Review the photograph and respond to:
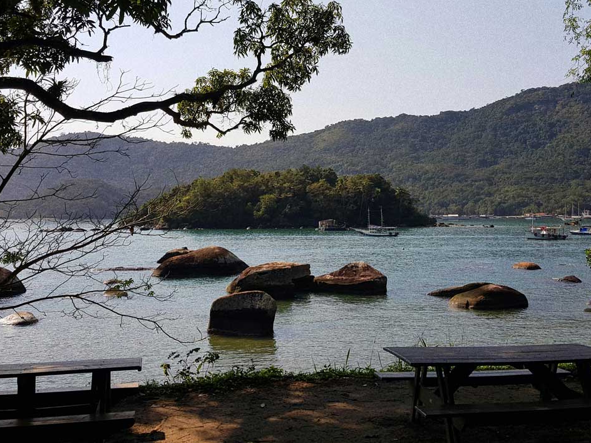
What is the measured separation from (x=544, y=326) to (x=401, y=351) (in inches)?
570

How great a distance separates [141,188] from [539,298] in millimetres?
21568

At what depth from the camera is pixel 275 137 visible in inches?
373

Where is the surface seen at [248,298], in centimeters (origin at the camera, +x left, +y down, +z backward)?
(124, 208, -1598)

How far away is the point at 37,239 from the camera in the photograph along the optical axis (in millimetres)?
7398

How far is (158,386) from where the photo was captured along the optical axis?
653cm

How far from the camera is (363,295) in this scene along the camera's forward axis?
25993 mm

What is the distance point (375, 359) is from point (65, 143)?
815 centimetres

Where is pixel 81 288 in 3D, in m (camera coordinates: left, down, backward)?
(10.80, 3.40, -30.52)

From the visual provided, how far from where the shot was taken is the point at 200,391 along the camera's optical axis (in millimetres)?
6454

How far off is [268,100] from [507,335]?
1040cm

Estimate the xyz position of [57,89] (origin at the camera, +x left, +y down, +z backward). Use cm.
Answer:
(266, -148, -677)

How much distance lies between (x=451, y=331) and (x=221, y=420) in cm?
1236

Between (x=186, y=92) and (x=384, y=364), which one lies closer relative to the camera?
(x=186, y=92)

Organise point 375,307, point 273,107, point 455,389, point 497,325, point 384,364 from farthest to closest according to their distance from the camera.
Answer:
point 375,307 > point 497,325 > point 384,364 > point 273,107 > point 455,389

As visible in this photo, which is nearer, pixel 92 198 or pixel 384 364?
pixel 92 198

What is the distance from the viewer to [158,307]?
24428 millimetres

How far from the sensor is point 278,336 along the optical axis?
52.7 feet

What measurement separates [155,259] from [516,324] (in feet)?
116

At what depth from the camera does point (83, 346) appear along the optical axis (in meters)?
15.8

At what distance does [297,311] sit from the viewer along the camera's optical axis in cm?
2103

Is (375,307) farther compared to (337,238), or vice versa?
(337,238)

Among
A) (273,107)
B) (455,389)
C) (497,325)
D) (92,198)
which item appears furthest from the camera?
(497,325)
